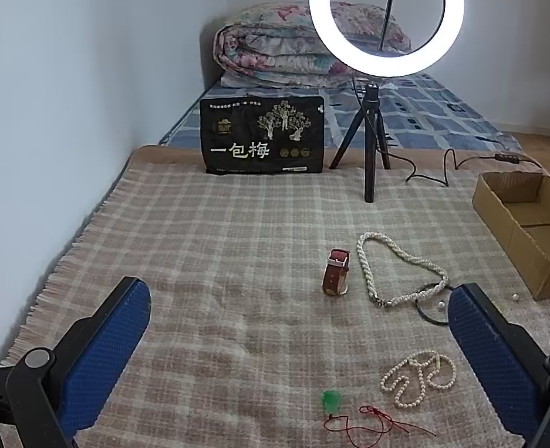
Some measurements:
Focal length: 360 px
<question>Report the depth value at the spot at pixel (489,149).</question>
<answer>83.2 centimeters</answer>
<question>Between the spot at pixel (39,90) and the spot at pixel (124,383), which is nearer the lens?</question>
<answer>the spot at pixel (124,383)</answer>
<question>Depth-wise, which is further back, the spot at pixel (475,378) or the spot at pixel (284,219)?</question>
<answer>the spot at pixel (284,219)</answer>
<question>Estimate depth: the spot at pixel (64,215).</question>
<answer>51.3 centimeters</answer>
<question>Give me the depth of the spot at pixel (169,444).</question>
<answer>28.8 centimeters</answer>
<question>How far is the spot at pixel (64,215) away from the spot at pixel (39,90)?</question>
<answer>20.0 centimeters</answer>
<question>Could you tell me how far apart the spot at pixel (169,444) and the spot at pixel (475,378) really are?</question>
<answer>31.5 centimeters</answer>
